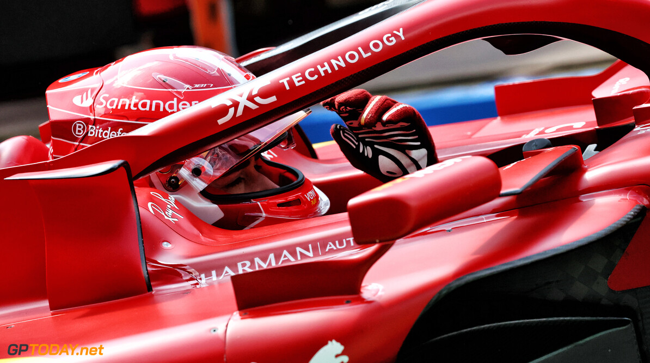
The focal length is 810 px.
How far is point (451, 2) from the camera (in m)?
0.833
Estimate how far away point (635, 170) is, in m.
0.770
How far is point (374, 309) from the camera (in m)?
0.714
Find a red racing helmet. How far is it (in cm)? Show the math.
Position in the image: (163, 95)
Opposite edges: (67, 76), (327, 208)
Size in pixels = √((327 - 67)² + (208 - 76)²) = 292 px
Actual size ≈ 36.1 cm
Depth = focal length × actual size / size in pixels = 810 × 36.1 / 292 = 100.1 cm
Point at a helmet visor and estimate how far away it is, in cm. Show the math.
Position in the image: (234, 151)
Opposite edges: (184, 179), (310, 110)
Size in pixels = √((310 - 184)² + (179 - 110)²) = 144 px
Actual size ≈ 17.8 cm
Depth = focal length × actual size / size in pixels = 810 × 17.8 / 144 = 100.1 cm
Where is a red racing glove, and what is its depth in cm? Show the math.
Position in the image: (381, 134)
Opposite edges: (324, 101), (430, 164)
Size in pixels = √((430 - 324)² + (164 - 101)²) = 123 px
Actual size ≈ 15.9 cm
Depth = focal length × actual size / size in pixels = 810 × 15.9 / 123 = 104.7 cm
